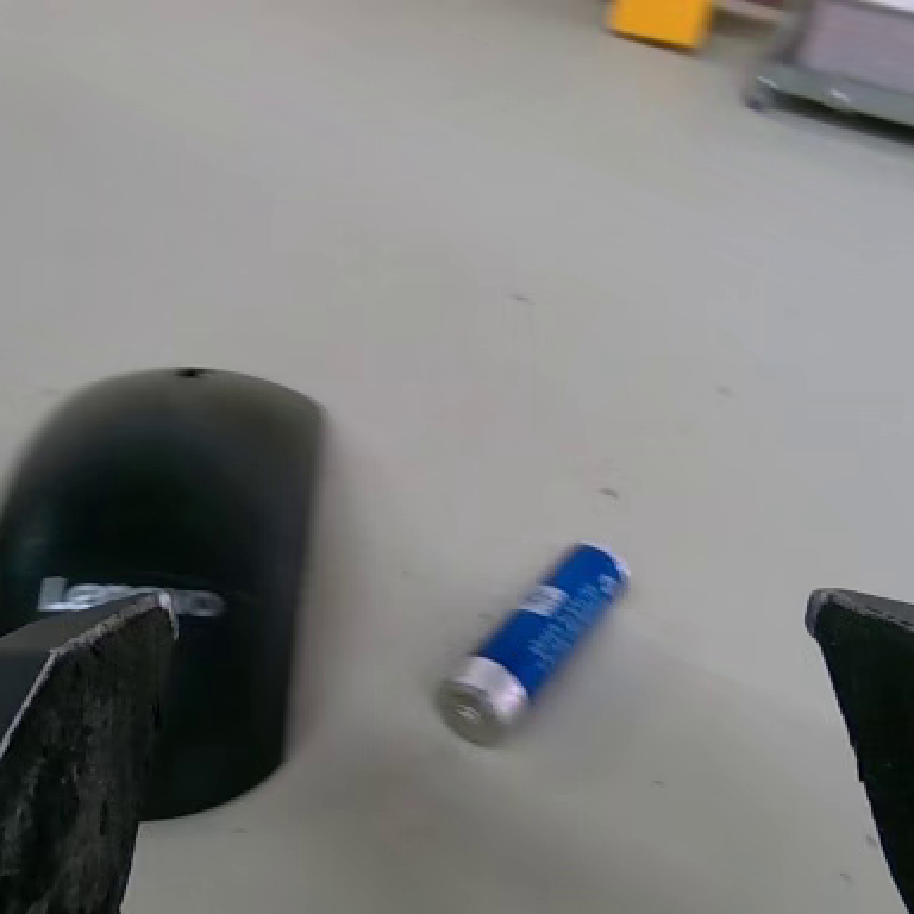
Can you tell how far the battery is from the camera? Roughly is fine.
17 cm
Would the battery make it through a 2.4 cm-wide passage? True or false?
true
